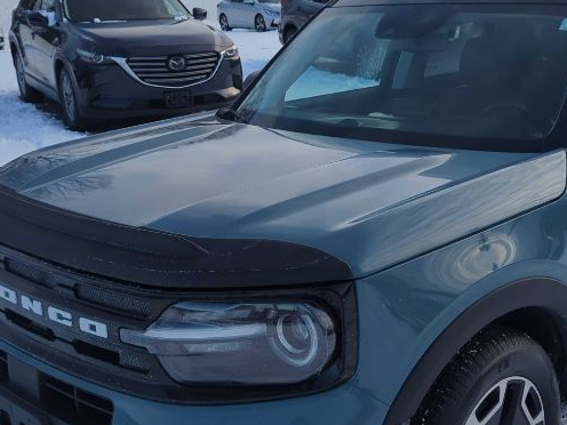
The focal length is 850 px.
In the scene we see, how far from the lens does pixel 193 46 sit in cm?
976

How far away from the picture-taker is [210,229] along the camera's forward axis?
2277mm

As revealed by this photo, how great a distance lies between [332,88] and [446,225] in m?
1.48

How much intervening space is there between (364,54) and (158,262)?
1863mm

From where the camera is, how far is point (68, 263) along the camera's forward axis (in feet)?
7.70

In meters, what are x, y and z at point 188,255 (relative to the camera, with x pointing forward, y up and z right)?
(2.17, -0.11, -0.24)

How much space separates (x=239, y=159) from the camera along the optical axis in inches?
116

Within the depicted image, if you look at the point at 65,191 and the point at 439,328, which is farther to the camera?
the point at 65,191

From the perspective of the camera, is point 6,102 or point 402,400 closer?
point 402,400

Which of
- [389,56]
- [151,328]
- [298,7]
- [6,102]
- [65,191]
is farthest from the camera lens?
[298,7]

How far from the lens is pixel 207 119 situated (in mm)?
3826

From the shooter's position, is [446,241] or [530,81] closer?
[446,241]

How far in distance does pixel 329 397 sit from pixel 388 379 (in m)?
0.17

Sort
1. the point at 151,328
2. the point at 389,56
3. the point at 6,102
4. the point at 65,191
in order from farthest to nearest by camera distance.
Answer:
the point at 6,102, the point at 389,56, the point at 65,191, the point at 151,328

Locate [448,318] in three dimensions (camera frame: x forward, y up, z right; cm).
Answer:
(229, -29, 45)

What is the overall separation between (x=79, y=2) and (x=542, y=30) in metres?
8.51

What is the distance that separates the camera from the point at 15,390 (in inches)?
104

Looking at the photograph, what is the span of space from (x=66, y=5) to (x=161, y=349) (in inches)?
365

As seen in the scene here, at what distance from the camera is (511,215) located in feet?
8.22

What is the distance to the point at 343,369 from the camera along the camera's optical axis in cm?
210

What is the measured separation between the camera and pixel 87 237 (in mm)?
2367

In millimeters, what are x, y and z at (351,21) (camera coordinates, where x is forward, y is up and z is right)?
(3888, 870, 313)

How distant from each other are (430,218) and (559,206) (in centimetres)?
59
